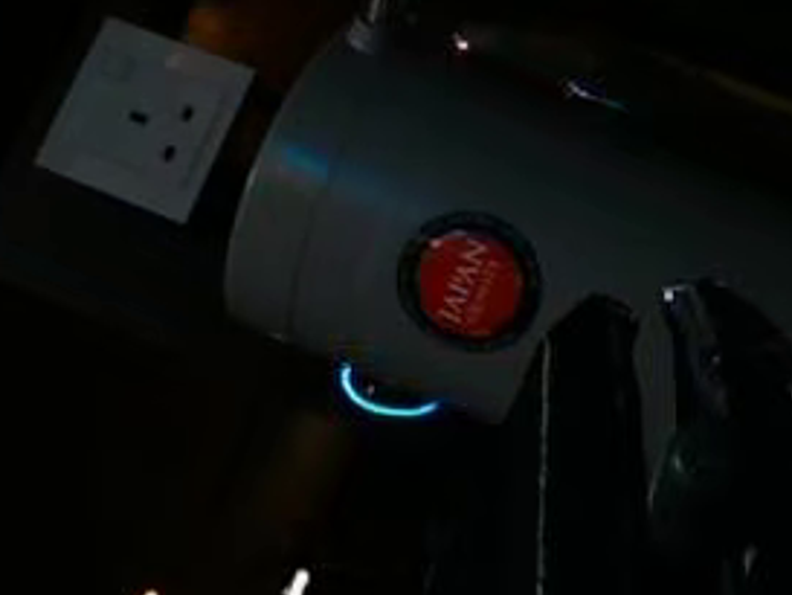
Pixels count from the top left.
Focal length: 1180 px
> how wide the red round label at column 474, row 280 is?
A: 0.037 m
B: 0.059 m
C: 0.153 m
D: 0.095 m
A
